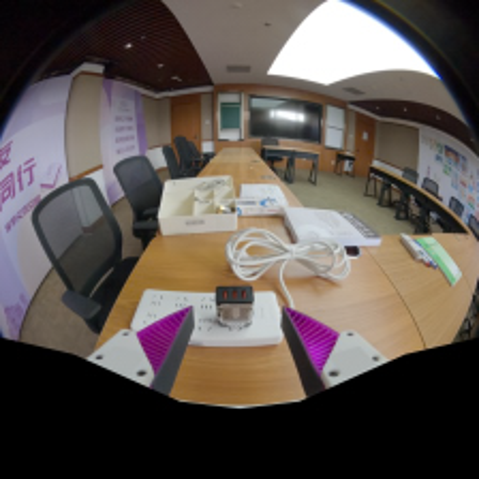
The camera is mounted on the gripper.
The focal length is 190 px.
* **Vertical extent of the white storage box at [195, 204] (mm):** 103
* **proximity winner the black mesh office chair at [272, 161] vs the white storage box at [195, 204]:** white storage box
